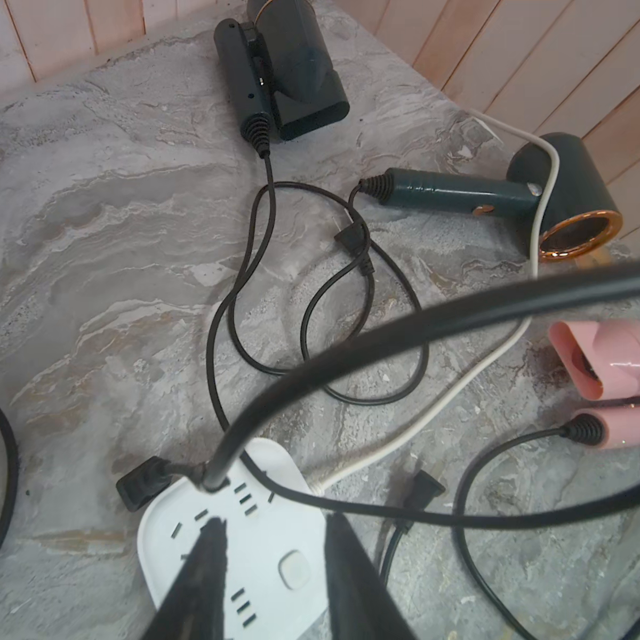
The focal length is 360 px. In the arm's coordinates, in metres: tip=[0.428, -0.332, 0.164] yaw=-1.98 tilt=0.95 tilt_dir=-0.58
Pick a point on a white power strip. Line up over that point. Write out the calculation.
White power strip: pixel (267, 559)
Where the gripper would land: (223, 522)
Gap right in the picture ≈ 0.021 m
Gap up in the picture ≈ -0.017 m
Picture right, in the arm's axes = (cos(yaw), sin(yaw)) = (cos(-1.98), sin(-1.98)) = (-0.398, -0.917)
Picture up, in the arm's axes = (-sin(yaw), cos(yaw)) = (0.917, -0.398)
Move = gap right * picture right + gap up * picture up = 0.021 * (-0.398, -0.917) + (-0.017) * (0.917, -0.398) = (-0.024, -0.012) m
Target = tip + move = (0.428, -0.332) + (-0.024, -0.012) = (0.404, -0.344) m
Distance to move = sqrt((-0.024)^2 + (-0.012)^2) = 0.027 m
Lined up before the move (within 0.02 m)? 0.027 >= 0.02, so no
